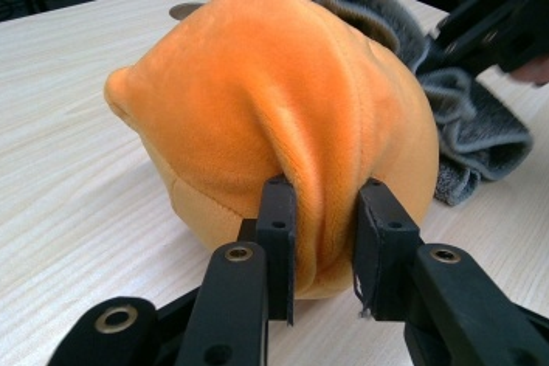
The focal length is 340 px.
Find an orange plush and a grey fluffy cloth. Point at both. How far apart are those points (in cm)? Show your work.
Orange plush: at (264, 95), depth ≈ 9.4 cm
Grey fluffy cloth: at (486, 141), depth ≈ 19.8 cm
Difference in the image plane ≈ 12.2 cm
Depth difference = 19.8 - 9.4 = 10.4 cm
Total distance = √(difference in the image plane² + depth difference²) = √(12.2² + 10.4²) = 16.0 cm
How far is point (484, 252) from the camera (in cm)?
19.2
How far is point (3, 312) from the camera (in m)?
0.149
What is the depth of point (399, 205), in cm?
8.6
